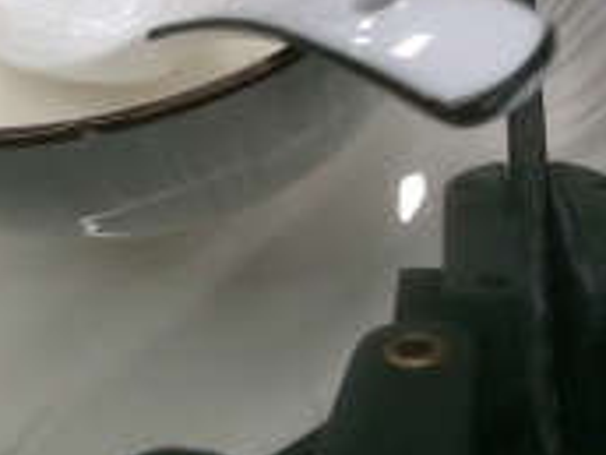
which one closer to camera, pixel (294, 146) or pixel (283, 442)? pixel (294, 146)
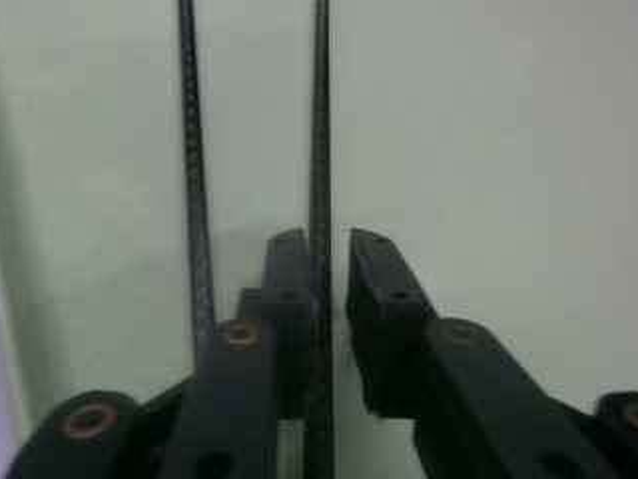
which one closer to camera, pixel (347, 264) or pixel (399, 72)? pixel (347, 264)
